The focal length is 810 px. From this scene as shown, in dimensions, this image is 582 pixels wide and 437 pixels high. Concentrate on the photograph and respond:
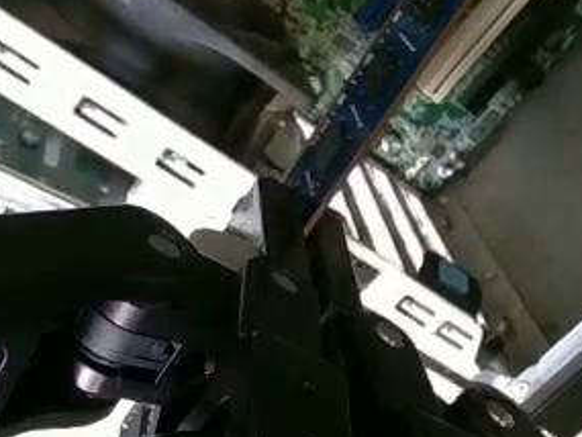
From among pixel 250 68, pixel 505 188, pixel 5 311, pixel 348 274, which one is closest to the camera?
pixel 5 311

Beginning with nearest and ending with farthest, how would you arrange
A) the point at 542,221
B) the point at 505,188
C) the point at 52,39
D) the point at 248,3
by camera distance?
the point at 52,39 → the point at 248,3 → the point at 542,221 → the point at 505,188

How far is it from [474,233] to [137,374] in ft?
0.85

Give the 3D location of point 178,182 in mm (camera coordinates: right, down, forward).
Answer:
(-27, -8, 191)

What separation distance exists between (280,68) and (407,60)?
0.192 ft

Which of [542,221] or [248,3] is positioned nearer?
[248,3]

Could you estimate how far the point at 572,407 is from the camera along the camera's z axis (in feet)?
0.80

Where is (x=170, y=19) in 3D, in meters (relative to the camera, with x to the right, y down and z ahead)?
(-0.028, -0.046, 0.190)

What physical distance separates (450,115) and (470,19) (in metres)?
0.04

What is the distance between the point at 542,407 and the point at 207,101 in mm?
135

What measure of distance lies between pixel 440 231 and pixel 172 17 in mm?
196

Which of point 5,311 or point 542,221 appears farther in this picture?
point 542,221

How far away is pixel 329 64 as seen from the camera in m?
0.35

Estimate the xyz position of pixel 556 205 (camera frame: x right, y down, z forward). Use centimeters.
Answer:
(10.1, -0.5, 31.5)

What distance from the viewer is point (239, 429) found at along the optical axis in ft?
0.27

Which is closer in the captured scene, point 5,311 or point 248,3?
point 5,311

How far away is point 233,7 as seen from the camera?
9.83 inches

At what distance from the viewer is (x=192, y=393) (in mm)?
110

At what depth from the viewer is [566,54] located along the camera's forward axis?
359 mm

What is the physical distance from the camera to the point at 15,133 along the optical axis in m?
0.30

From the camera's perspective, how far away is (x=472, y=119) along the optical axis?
36.7 cm

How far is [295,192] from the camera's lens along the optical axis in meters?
0.15

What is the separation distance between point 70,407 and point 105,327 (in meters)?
0.01
